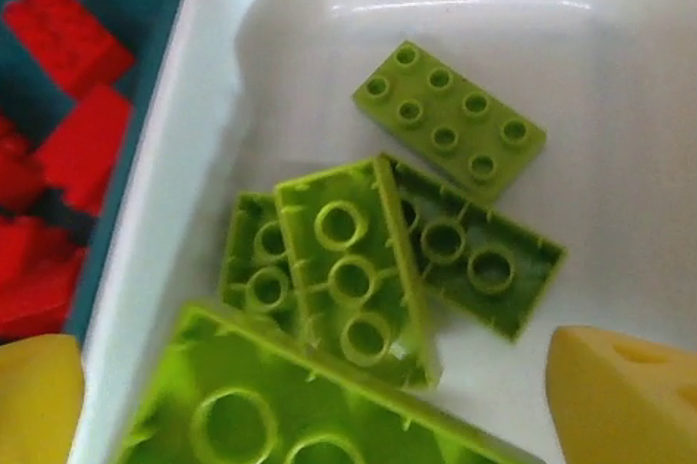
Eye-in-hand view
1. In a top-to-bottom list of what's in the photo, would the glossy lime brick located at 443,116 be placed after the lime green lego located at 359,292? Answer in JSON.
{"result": "no"}
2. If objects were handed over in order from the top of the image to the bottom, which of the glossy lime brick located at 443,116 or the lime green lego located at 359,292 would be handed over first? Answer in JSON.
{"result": "the glossy lime brick"}
